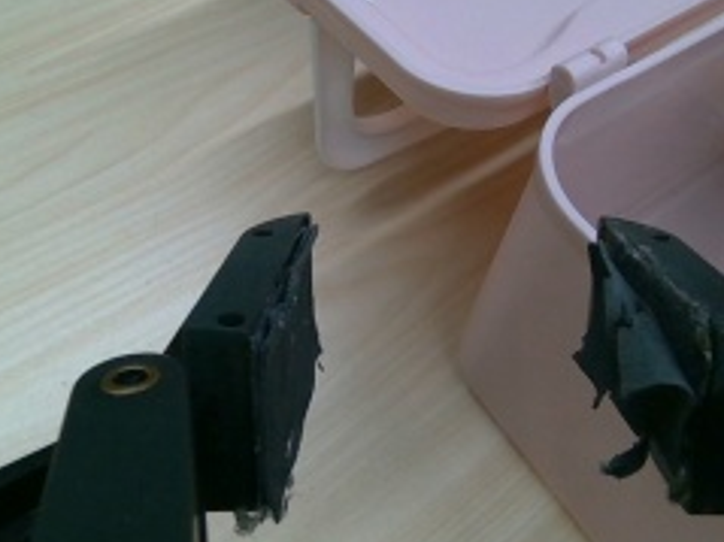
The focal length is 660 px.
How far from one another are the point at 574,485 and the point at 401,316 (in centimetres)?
9.0

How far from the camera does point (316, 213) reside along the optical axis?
0.283 metres

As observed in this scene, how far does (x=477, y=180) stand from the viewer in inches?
11.71

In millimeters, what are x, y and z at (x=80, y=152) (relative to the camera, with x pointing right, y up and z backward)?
(-122, 52, -290)

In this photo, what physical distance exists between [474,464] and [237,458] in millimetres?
177

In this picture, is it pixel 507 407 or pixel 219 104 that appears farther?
pixel 219 104

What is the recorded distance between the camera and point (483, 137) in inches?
12.19

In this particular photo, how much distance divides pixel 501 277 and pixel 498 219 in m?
0.106

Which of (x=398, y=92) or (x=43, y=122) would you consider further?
(x=43, y=122)

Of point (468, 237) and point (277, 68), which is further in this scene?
point (277, 68)

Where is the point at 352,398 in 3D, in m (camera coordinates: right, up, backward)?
(-0.003, -0.047, -0.246)

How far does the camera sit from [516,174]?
11.85 inches

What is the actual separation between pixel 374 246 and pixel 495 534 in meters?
0.119

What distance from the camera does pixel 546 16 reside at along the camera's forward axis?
0.703ft

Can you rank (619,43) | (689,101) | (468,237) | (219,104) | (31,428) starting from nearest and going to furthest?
(619,43)
(689,101)
(31,428)
(468,237)
(219,104)

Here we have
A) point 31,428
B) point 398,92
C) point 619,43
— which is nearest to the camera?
point 619,43

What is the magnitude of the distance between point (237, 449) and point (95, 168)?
0.796 ft

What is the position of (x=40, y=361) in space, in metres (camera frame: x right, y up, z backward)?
(-0.116, -0.033, -0.246)

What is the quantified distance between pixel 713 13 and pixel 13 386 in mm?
266

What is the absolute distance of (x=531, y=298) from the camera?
0.173 metres

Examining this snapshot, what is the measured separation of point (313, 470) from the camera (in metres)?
0.234

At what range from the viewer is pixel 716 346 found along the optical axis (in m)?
0.073

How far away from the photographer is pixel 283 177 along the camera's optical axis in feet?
0.954
